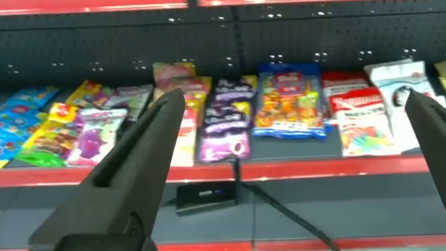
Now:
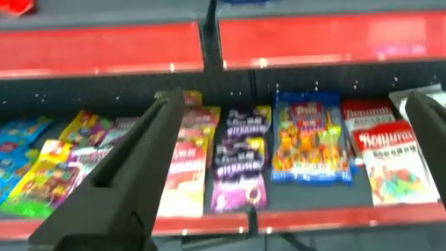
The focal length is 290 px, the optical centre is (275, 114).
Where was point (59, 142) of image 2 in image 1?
[65, 106]
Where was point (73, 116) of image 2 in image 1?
[78, 85]
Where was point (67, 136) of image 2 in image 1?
[73, 101]
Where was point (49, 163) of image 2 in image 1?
[57, 123]
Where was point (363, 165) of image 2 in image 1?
[336, 124]
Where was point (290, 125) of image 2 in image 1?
[272, 90]
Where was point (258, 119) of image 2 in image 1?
[245, 87]
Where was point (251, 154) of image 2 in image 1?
[237, 115]
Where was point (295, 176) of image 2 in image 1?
[274, 133]
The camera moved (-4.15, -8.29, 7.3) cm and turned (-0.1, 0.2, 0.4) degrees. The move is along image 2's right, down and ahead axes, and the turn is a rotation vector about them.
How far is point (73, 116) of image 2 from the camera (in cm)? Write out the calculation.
Match in image 1: (78, 85)
Lens distortion: small
With the camera's turn undone = (78, 85) rotated by (0.1, -0.2, -0.4) degrees = (76, 86)
Disparity in y = 86 − 116 = -30 px
Pixels from centre = 86 − 114 = -28 px
Depth = (focal length × move down − pixels from centre × move ahead) ÷ disparity = (290 × (-8.29) − (-28) × 7.3) ÷ (-30) = (-2404.1 − (-204.4)) ÷ (-30) = -2199.7 ÷ (-30) = 73.3 cm
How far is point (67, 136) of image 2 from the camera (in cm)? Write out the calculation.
Match in image 1: (73, 101)
Lens distortion: small
With the camera's turn undone = (73, 101) rotated by (0.1, -0.2, -0.4) degrees = (71, 102)
Disparity in y = 102 − 136 = -34 px
Pixels from centre = 102 − 114 = -12 px
Depth = (focal length × move down − pixels from centre × move ahead) ÷ disparity = (290 × (-8.29) − (-12) × 7.3) ÷ (-34) = (-2404.1 − (-87.6)) ÷ (-34) = -2316.5 ÷ (-34) = 68.1 cm
